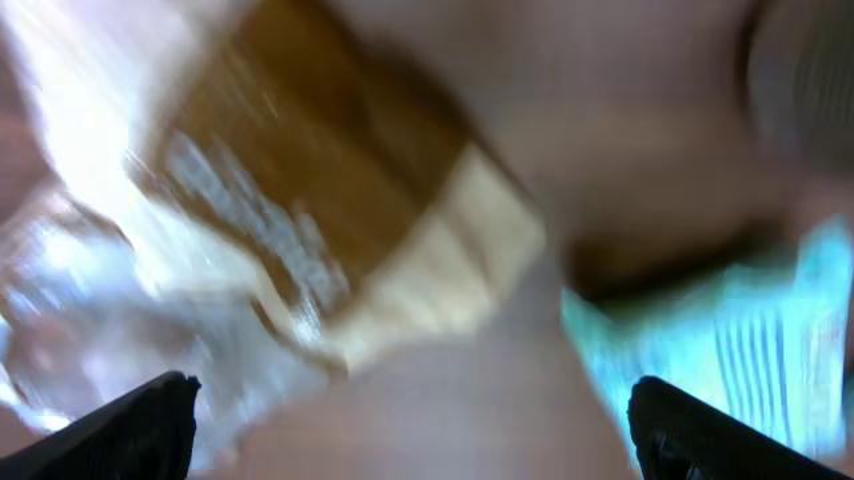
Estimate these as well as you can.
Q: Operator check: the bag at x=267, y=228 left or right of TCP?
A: left
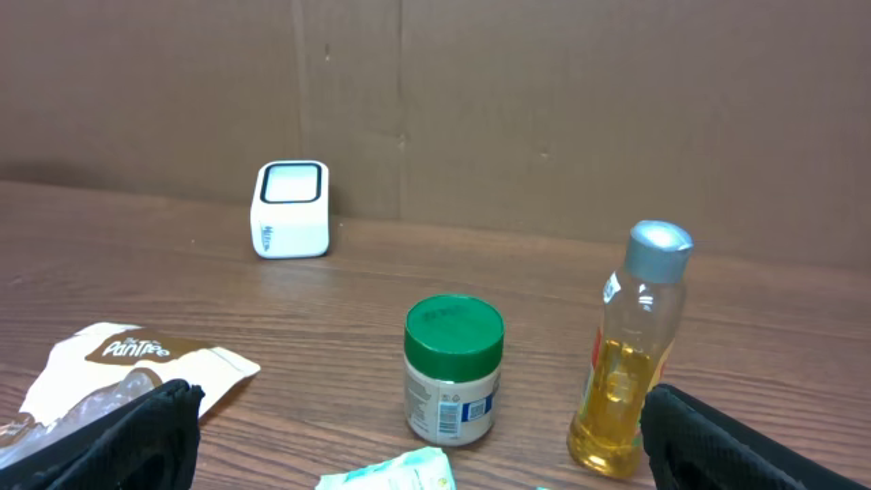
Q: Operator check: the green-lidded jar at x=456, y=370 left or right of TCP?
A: right
